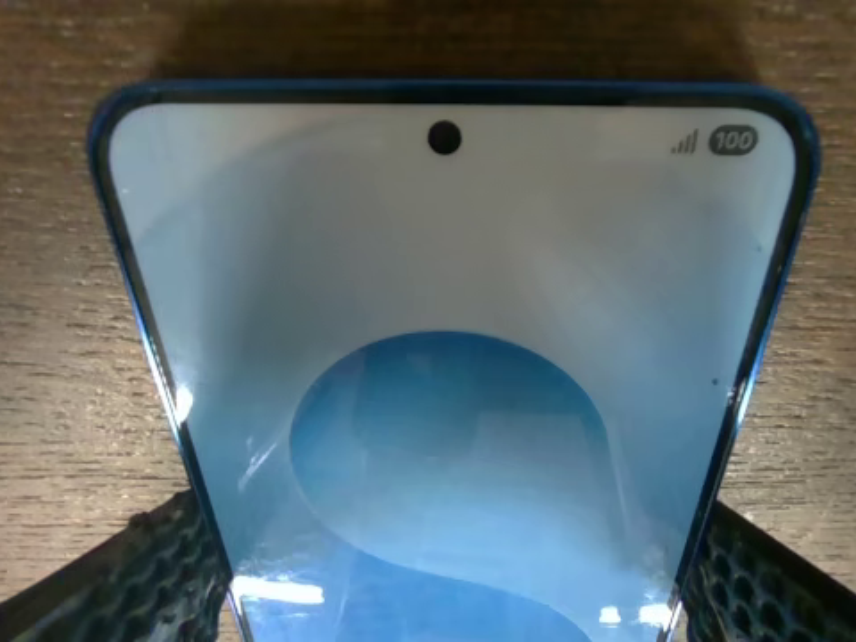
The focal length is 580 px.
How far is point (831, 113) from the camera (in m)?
0.07
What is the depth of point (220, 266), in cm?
6.4
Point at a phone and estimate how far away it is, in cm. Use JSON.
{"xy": [453, 268], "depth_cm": 6.3}
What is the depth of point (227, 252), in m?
0.06
